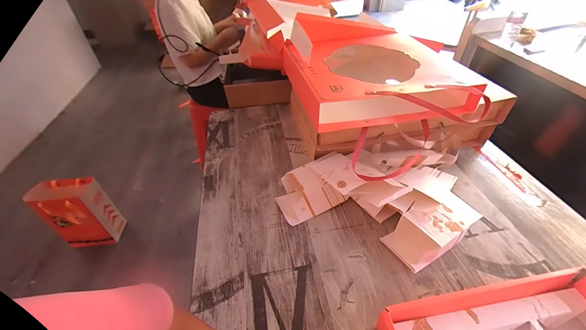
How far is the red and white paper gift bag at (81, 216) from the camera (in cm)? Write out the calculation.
Endpoints: (48, 180), (114, 243)
Real span ≈ 44.5 cm
Span in the image = √((114 − 48)² + (243 − 180)²) = 91 px
Focal length ≈ 270 px
Depth = focal length × real span / span in the image = 270 × 44.5 / 91 = 132.0 cm
